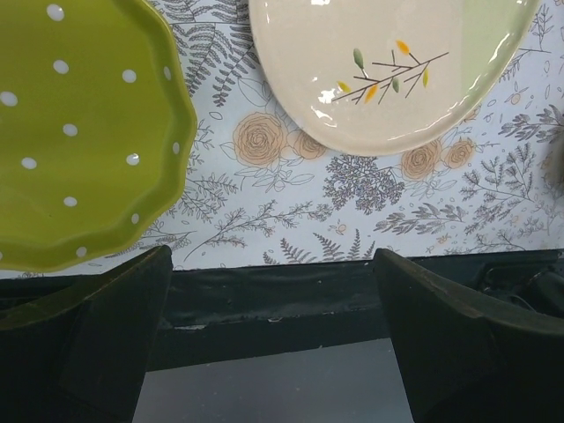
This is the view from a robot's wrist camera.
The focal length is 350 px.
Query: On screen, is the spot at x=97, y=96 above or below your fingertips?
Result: above
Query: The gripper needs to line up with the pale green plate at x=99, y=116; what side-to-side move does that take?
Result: left: 102 millimeters
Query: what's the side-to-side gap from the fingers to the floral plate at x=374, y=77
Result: right: 70 millimeters
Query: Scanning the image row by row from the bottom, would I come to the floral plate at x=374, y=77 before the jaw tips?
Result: no
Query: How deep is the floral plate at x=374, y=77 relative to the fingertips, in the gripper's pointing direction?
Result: 147 millimeters
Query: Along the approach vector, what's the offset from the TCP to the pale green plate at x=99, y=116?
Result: 90 millimeters
